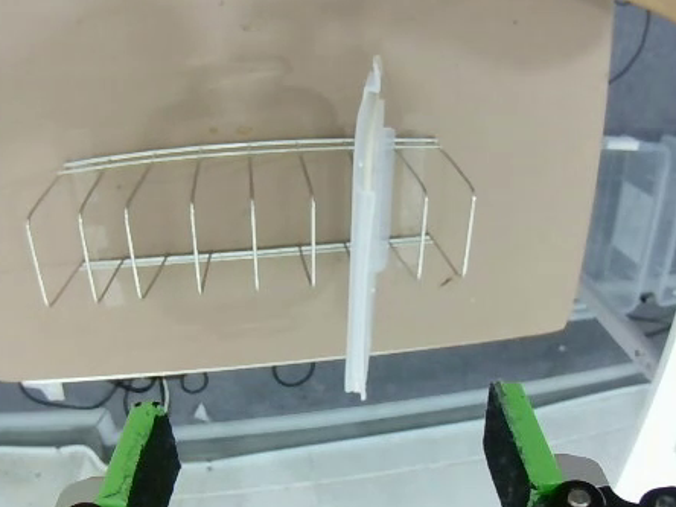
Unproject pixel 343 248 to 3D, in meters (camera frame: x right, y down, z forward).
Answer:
(0.004, -0.004, 0.462)

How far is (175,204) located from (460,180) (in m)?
0.234

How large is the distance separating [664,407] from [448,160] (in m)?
0.507

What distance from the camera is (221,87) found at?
0.401 m

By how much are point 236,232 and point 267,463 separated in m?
1.348

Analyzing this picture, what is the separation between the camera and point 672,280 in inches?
60.42

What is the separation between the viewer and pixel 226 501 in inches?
59.19

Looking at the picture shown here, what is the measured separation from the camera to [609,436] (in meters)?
1.685

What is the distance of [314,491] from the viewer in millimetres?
1526

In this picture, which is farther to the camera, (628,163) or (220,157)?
(628,163)

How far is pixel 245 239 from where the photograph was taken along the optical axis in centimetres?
45.4

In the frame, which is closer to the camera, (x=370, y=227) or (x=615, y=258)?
(x=370, y=227)

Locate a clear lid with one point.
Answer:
[366,236]

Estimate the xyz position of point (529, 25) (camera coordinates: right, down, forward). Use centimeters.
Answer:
(15.2, -18.5, 40.2)

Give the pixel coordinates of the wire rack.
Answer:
(160,221)

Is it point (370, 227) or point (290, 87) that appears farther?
point (290, 87)

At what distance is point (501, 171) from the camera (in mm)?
454

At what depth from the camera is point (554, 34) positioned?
0.407 m

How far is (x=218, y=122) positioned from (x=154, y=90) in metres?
0.056
